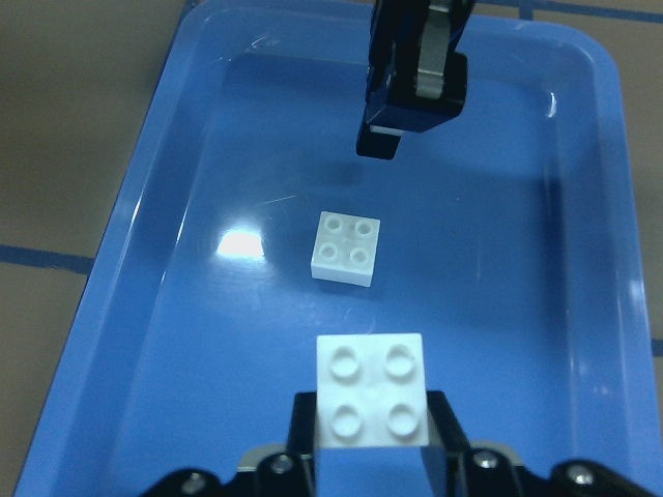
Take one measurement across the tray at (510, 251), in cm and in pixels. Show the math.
Actual span ≈ 26.3 cm
Edge pixels: (101, 248), (637, 244)
Span in pixels = sqrt((637 - 101)^2 + (248 - 244)^2) = 536 px
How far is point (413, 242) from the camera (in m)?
0.267
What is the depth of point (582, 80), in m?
0.287
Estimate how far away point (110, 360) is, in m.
0.228
